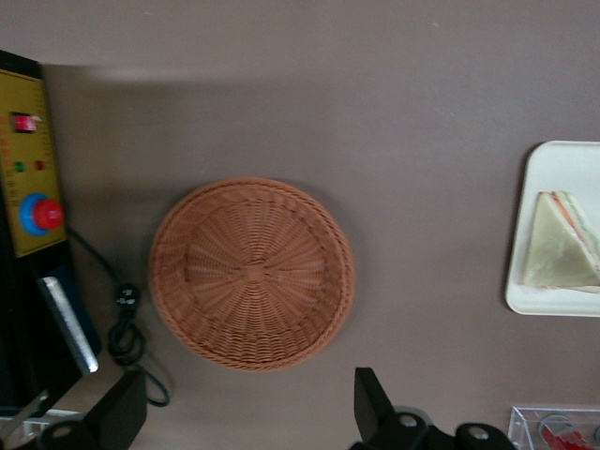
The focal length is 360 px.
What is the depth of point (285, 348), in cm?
55.7
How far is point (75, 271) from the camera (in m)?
0.577
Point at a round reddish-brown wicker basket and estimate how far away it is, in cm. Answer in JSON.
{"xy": [253, 264], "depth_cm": 55.7}
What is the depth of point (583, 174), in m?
0.524
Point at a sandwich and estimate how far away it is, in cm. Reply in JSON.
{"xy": [563, 253], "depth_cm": 52.6}
